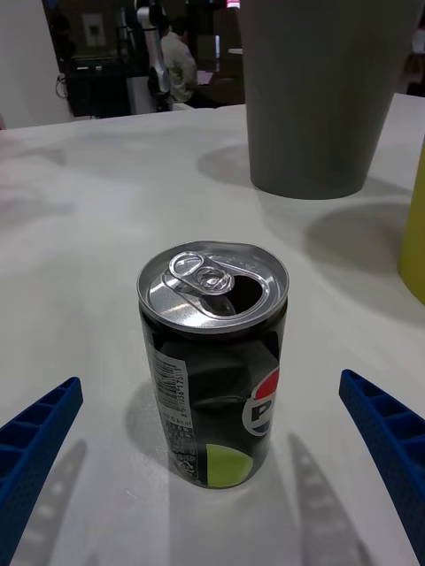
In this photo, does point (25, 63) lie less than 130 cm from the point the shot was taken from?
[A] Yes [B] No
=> B
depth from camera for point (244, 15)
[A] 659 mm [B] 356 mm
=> B
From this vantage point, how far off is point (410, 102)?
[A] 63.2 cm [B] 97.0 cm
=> B
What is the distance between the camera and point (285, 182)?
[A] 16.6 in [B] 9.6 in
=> A
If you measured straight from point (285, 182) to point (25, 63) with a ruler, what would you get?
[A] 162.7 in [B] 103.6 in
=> B
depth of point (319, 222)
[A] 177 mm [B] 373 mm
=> B
